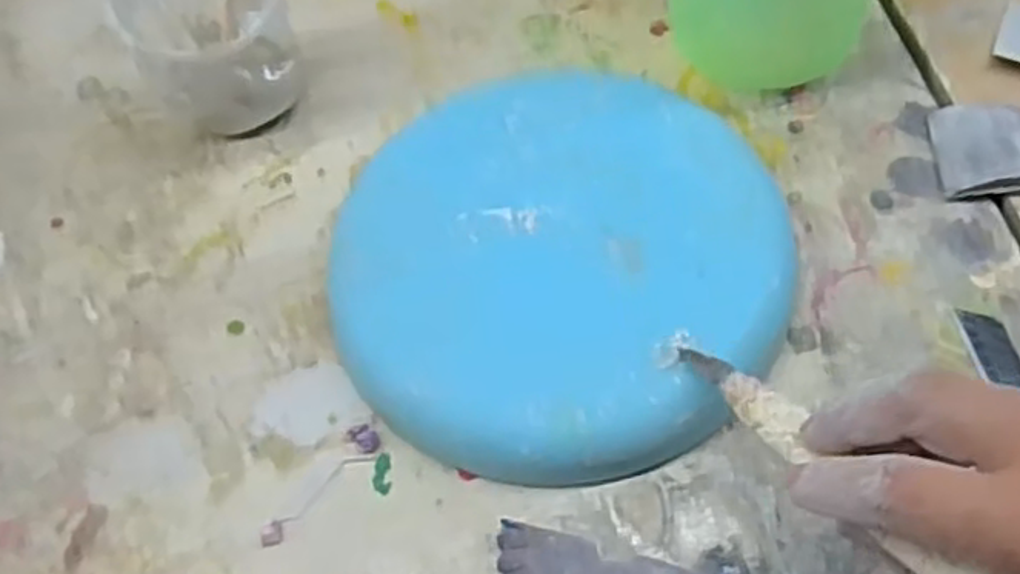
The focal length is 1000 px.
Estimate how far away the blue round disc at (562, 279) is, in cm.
40.4
